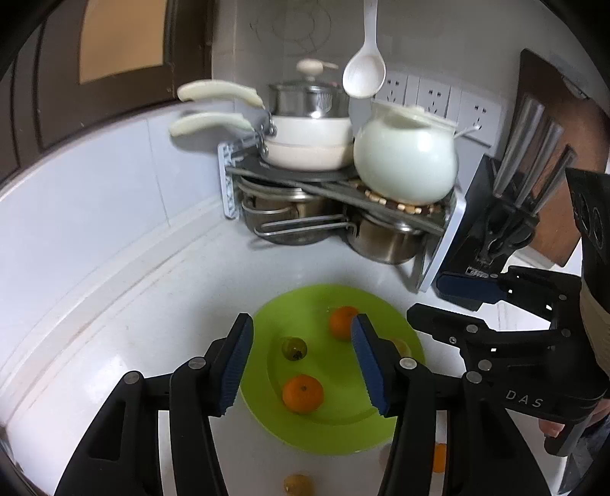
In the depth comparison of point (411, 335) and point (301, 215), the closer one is point (411, 335).
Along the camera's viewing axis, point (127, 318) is 27.4 centimeters out.
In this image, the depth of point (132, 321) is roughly 27.2 centimeters.
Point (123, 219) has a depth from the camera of 28.3 centimeters.
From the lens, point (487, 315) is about 30.9 centimeters away.
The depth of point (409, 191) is 26.7 centimeters.
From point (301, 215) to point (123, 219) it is 29.1 centimeters.
